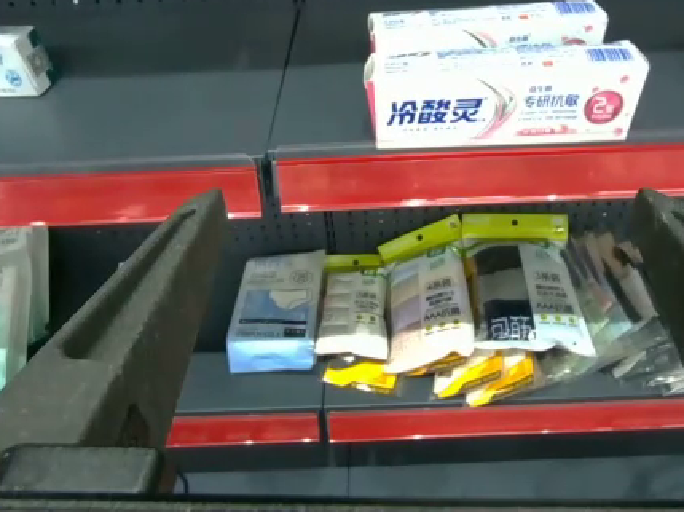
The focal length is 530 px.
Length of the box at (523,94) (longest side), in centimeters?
About 18.2cm.
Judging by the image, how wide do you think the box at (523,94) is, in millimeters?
About 63mm.
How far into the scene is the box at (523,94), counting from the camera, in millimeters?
About 347mm.
